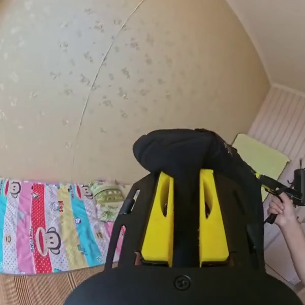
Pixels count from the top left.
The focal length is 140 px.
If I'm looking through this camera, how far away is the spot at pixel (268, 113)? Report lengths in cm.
232.0 centimeters
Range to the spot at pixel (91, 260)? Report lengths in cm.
74.3 centimeters
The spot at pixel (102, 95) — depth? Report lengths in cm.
116.8 centimeters
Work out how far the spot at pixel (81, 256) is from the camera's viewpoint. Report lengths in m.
0.739 meters
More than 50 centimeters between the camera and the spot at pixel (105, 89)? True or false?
true
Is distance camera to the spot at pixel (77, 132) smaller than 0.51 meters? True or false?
false
